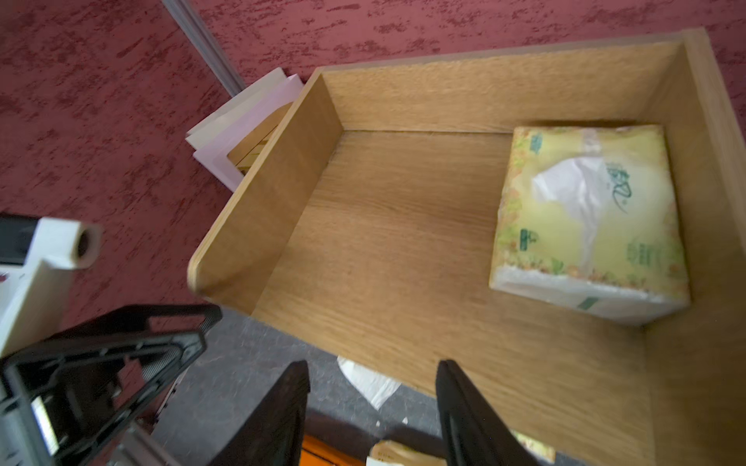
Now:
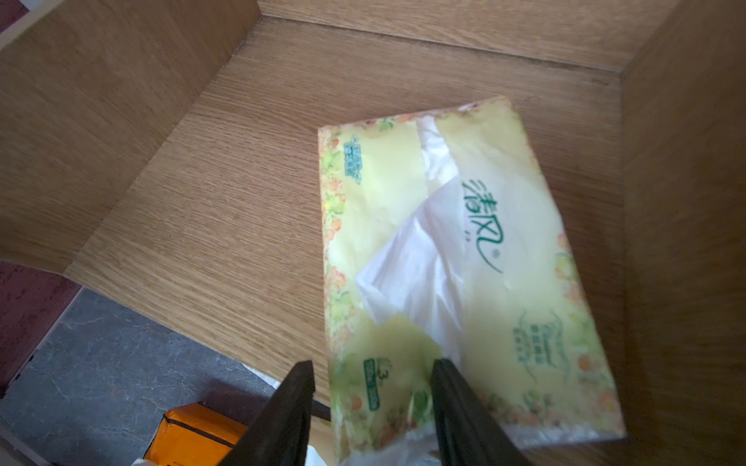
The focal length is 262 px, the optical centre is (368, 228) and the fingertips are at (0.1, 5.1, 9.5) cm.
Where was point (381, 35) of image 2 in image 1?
[430, 132]
